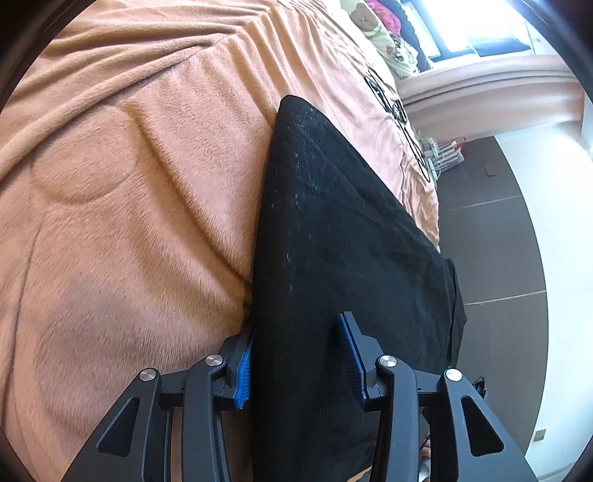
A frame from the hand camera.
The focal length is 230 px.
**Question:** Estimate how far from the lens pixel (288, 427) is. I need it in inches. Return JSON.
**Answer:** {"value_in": 3.4}

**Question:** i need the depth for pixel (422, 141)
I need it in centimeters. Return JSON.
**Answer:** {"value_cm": 128.0}

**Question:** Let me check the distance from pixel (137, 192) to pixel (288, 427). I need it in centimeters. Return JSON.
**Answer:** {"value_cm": 12.0}

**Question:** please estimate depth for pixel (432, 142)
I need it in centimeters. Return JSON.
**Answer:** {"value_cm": 123.3}

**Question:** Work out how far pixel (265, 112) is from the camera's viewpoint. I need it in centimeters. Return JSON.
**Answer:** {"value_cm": 13.8}

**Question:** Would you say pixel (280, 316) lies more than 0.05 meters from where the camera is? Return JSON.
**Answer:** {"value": true}

